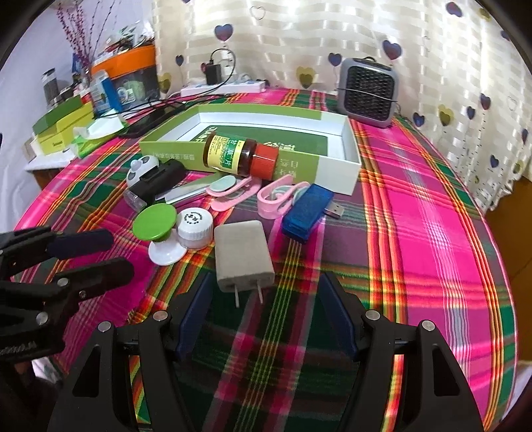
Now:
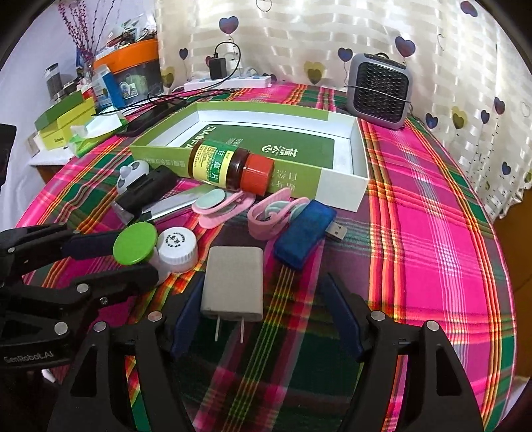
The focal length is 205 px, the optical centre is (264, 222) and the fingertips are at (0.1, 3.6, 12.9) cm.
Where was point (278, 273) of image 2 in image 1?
[287, 245]
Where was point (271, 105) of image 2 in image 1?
[268, 106]
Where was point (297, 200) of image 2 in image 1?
[299, 184]
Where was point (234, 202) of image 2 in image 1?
[243, 187]
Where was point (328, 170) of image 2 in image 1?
[325, 158]
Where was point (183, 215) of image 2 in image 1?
[195, 202]
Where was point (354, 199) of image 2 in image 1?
[349, 183]
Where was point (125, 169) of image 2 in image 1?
[136, 163]
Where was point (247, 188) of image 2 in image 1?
[256, 173]
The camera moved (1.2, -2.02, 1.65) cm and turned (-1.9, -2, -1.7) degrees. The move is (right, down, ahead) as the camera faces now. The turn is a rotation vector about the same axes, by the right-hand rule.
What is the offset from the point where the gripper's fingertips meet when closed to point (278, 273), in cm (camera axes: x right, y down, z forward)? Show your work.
Match in image 1: (287, 245)
Lens distortion: small
Without the rotation = (287, 245) rotated by (1.9, 2, 1.7) degrees = (294, 239)
Disparity in y = 239 − 273 = -34 px
Pixels from centre = 239 − 222 = 17 px
Depth = (focal length × move down − pixels from centre × move ahead) / disparity = (205 × (-2.02) − 17 × 1.65) / (-34) = (-414.1 − 28.05) / (-34) = -442.15 / (-34) = 13.0 cm
Right of the camera = (x − centre x) × depth / focal length = (278 − 264) × 13.0 / 205 = 0.9 cm
Down from the camera = (y − centre y) × depth / focal length = (273 − 222) × 13.0 / 205 = 3.2 cm
Offset = (right, down, depth) − fingertips = (0.9, 3.2, 13.0) − (0.1, 3.6, 12.9) = (0.8, -0.4, 0.1) cm
Would the fingertips close on that exact spot? yes
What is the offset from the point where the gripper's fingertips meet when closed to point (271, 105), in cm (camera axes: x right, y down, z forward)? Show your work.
Match in image 1: (268, 106)
Lens distortion: too large to triangulate
Depth by eye ≈ 24.4 cm
Right of the camera ≈ 0.9 cm
Down from the camera ≈ -15.9 cm
Offset = (right, down, depth) − fingertips = (0.9, -15.9, 24.4) − (0.1, 3.6, 12.9) = (0.8, -19.5, 11.5) cm
Would the fingertips close on that exact spot? no
